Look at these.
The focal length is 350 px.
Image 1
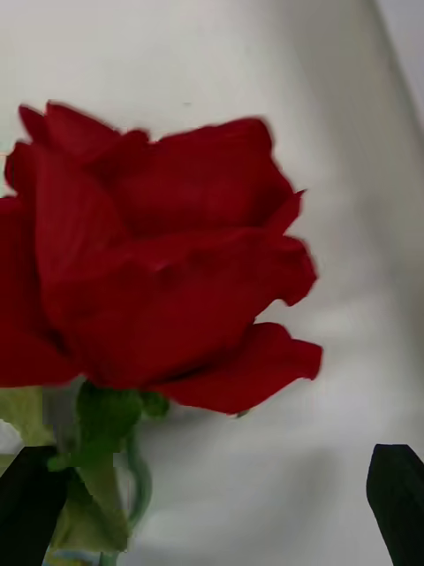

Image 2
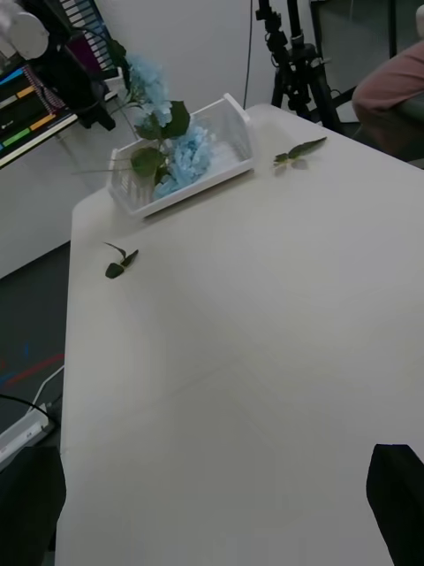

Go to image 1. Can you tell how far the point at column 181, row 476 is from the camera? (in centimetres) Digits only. 12.6
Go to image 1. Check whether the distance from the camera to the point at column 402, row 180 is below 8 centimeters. No
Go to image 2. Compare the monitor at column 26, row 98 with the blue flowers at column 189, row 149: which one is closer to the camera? blue flowers
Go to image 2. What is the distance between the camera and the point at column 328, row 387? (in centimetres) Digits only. 40.7
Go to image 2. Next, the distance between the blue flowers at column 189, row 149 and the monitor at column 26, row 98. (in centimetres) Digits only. 153.4
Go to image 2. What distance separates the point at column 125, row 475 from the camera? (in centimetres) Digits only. 43.2
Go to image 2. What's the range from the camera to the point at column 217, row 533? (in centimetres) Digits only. 34.9
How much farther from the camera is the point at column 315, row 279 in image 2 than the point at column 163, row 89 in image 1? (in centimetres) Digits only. 41.8
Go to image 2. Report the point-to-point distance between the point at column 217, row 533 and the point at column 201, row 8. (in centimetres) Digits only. 255.9
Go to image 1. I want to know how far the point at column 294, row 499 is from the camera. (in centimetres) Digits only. 12.6
